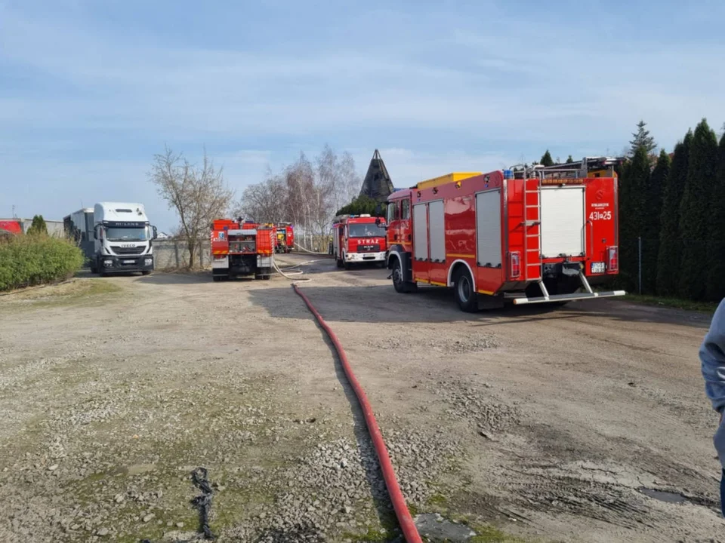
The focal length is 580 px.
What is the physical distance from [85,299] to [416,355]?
41.5 feet

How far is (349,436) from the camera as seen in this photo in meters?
4.96

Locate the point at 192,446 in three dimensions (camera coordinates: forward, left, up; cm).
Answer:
(483, 142, -145)

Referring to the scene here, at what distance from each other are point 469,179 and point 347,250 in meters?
16.4

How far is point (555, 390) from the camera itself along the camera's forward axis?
6.30 meters

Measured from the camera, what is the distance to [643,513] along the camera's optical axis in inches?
141

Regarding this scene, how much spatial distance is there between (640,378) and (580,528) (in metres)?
3.78

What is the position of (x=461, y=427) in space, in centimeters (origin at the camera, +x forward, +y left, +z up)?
(515, -87, -139)

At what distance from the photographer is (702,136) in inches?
510

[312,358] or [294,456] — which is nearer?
[294,456]

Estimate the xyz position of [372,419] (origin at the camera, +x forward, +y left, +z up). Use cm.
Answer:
(511, -9, -130)

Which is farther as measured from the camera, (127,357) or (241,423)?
(127,357)

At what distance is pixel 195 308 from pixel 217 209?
17.5m

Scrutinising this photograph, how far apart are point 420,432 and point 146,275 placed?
81.6ft

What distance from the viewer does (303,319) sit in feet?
39.6

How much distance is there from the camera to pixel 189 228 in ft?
100.0

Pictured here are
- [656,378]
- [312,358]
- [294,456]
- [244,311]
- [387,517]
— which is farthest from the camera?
[244,311]

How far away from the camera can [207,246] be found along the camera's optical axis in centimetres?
3148

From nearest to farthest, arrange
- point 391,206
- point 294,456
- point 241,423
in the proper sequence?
point 294,456
point 241,423
point 391,206

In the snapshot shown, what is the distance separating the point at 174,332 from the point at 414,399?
6.24 metres

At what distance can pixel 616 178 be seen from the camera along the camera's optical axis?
11.3 metres

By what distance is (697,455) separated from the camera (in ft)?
14.7

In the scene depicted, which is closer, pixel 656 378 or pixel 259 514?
pixel 259 514
